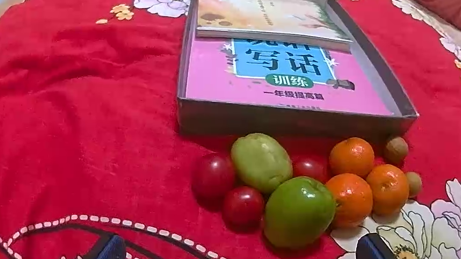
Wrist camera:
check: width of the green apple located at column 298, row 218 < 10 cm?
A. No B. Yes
B
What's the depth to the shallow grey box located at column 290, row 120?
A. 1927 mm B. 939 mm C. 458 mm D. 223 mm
D
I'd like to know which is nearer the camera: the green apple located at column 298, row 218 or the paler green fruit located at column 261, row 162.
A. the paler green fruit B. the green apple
B
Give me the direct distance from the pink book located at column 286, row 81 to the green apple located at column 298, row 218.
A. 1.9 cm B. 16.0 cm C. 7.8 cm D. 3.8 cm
B
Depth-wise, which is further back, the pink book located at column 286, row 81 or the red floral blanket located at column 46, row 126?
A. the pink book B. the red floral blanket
A
